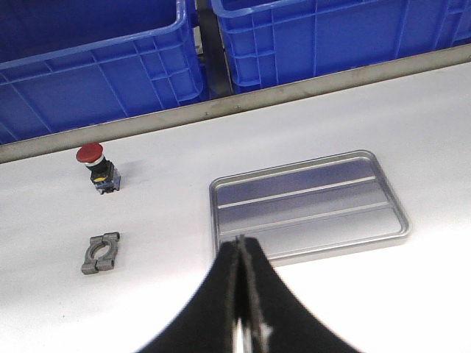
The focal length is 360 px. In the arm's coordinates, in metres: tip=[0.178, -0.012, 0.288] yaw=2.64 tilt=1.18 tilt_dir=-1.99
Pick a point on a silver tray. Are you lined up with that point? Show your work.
Silver tray: pixel (329, 206)
Where the gripper would land if lowered vertically: below the image
Error right in the image ≈ 0.061 m
Error up in the image ≈ 0.238 m
Image right, in the arm's axes = (cos(yaw), sin(yaw)) = (cos(2.64), sin(2.64)) = (-0.877, 0.481)
Image up, in the arm's axes = (-sin(yaw), cos(yaw)) = (-0.481, -0.877)
Move = error right × image right + error up × image up = 0.061 × (-0.877, 0.481) + 0.238 × (-0.481, -0.877) = (-0.168, -0.179) m
Target = tip + move = (0.178, -0.012) + (-0.168, -0.179) = (0.010, -0.191) m
Length of the move = √((-0.168)² + (-0.179)²) = 0.245 m
Lined up (within 0.02 m)? 0.245 ≥ 0.02, so no
